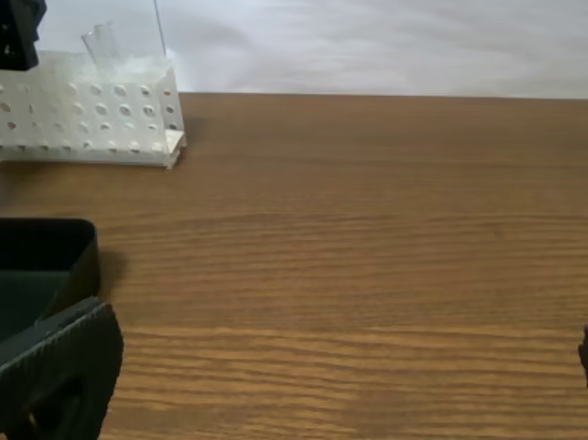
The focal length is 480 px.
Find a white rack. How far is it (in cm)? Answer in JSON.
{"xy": [59, 114], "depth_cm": 44.4}
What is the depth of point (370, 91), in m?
0.64
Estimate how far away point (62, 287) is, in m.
0.28
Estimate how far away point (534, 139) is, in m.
0.55
